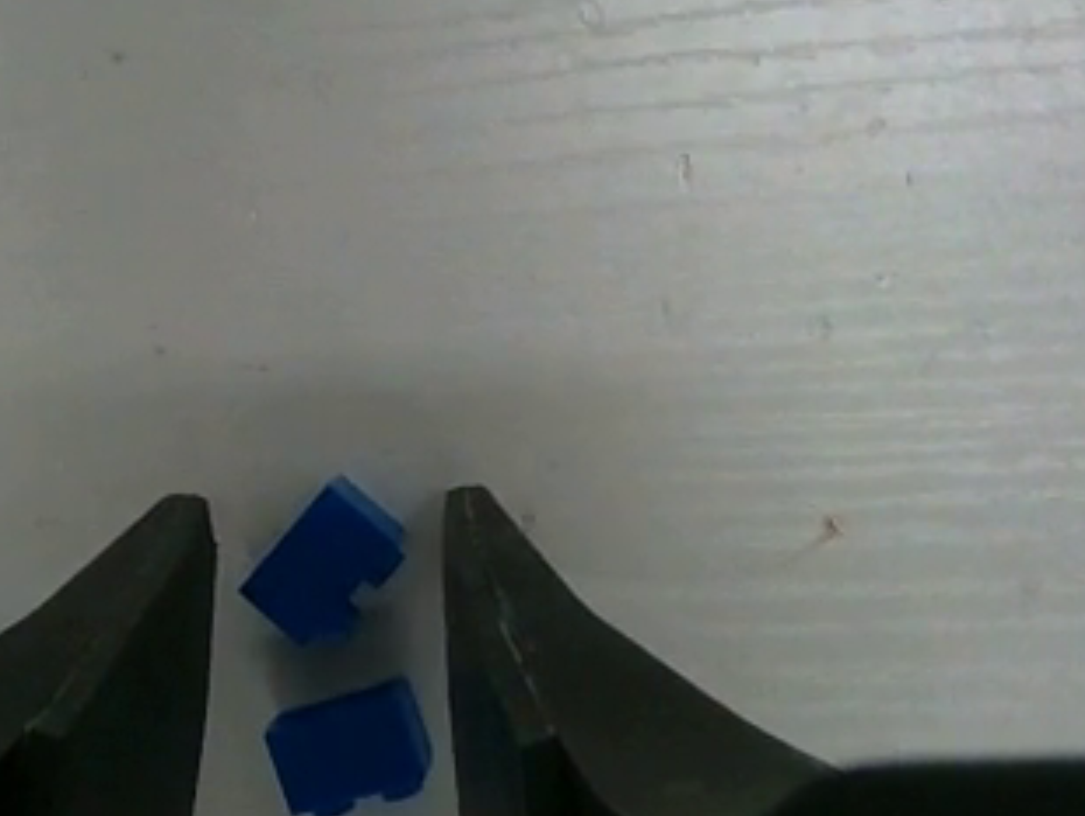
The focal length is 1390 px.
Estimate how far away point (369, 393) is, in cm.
15.3
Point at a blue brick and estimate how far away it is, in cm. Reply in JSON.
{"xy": [348, 544], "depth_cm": 15.0}
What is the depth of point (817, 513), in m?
0.147
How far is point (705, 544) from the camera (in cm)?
14.9
